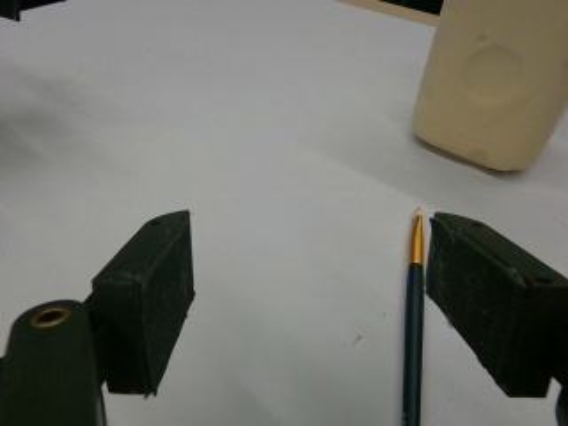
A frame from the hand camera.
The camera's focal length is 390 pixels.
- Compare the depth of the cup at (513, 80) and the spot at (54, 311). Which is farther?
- the cup at (513, 80)
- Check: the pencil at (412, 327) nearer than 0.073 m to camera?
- nope
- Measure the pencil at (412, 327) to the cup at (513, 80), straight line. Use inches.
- 6 in
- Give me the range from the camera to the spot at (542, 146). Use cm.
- 23 cm
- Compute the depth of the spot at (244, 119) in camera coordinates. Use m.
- 0.30 m
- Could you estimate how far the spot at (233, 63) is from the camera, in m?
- 0.37 m
